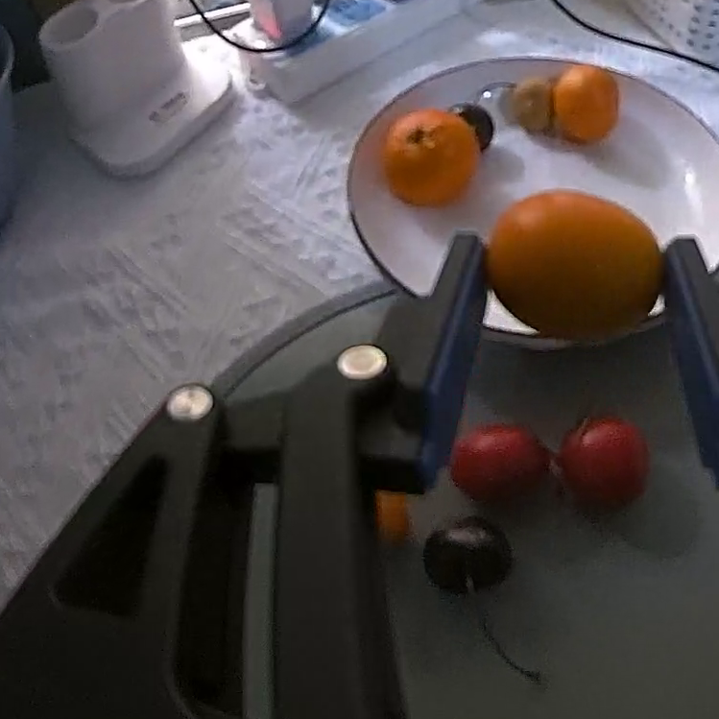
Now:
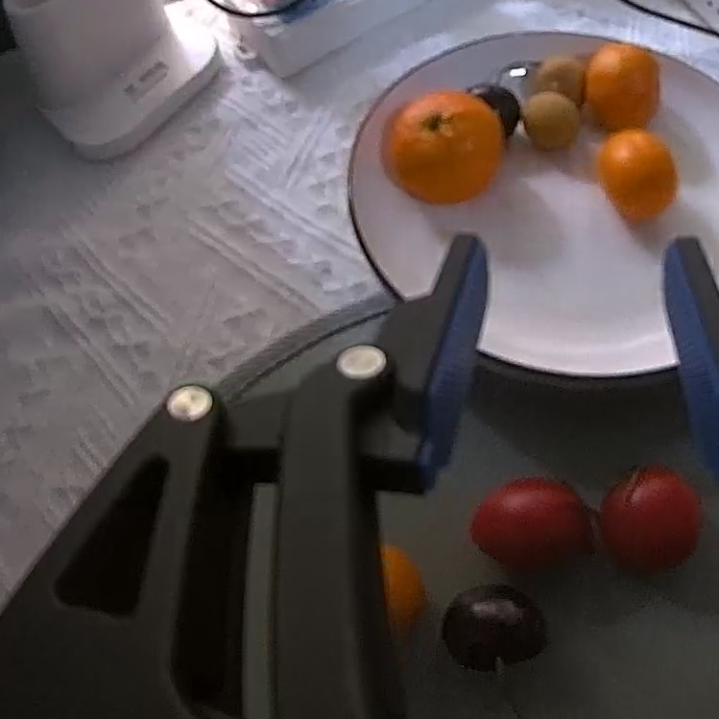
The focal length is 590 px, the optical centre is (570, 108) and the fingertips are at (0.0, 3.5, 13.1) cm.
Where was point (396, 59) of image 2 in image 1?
[390, 86]
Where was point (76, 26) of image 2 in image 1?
[104, 60]
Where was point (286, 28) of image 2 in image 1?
[291, 61]
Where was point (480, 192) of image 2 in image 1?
[460, 195]
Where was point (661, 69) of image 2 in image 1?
[620, 87]
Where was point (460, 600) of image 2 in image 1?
[437, 529]
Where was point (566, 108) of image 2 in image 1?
[538, 123]
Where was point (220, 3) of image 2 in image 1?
[232, 40]
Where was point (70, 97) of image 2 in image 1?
[100, 123]
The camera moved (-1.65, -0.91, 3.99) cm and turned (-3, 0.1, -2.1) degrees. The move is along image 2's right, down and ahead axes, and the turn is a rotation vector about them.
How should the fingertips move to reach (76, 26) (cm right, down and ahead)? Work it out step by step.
Same point in image 1: (104, 60)
Lens distortion: too large to triangulate
Estimated depth ~ 20.8 cm
Right of the camera ~ -23.8 cm
Down from the camera ~ -4.0 cm
Offset = (right, down, depth) - fingertips = (-23.8, -4.0, 20.8) - (0.0, 3.5, 13.1) = (-23.8, -7.5, 7.7) cm
Between the fingers? no
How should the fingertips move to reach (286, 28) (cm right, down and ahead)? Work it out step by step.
Same point in image 1: (291, 61)
Lens distortion: too large to triangulate
Estimated depth ~ 27.0 cm
Right of the camera ~ -14.2 cm
Down from the camera ~ -4.0 cm
Offset = (right, down, depth) - fingertips = (-14.2, -4.0, 27.0) - (0.0, 3.5, 13.1) = (-14.2, -7.5, 13.9) cm
Between the fingers? no
